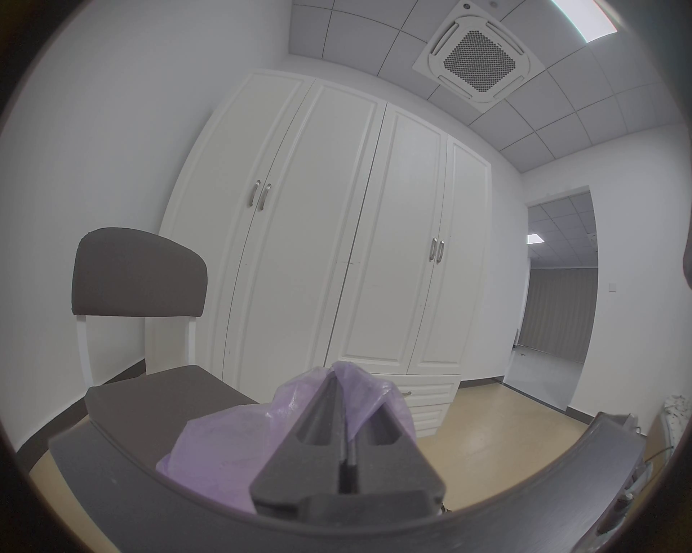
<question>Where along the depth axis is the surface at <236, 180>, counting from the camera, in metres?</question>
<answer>0.618</answer>
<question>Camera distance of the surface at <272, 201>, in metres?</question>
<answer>0.654</answer>
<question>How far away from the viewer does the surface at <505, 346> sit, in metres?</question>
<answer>1.761</answer>
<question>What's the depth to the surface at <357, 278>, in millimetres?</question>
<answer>736</answer>
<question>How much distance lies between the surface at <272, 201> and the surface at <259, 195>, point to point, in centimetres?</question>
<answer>5.6</answer>
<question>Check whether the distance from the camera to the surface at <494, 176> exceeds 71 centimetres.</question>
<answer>yes</answer>
